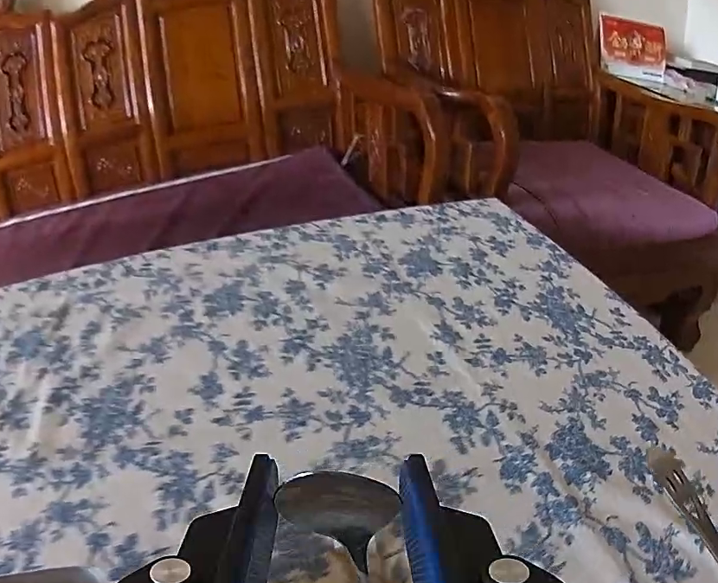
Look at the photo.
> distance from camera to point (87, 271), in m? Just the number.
0.635
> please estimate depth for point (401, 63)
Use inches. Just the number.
51.7
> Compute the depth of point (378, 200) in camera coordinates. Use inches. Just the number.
43.9
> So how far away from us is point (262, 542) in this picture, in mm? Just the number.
96
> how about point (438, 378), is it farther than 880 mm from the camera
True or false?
false
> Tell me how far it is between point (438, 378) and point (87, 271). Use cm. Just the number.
47.0
